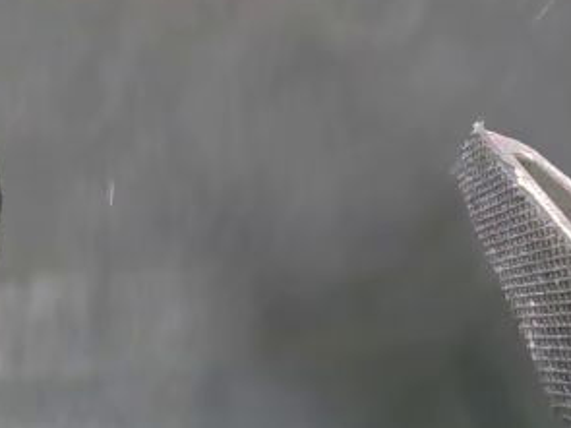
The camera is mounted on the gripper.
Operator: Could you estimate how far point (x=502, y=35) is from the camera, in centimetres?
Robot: 34.8
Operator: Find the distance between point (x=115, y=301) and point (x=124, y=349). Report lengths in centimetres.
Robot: 2.2
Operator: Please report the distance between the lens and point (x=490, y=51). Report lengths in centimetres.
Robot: 34.3
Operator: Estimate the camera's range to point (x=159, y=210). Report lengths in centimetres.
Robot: 29.4
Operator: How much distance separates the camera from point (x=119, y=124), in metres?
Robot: 0.316
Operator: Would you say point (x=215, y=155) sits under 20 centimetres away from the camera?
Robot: No.
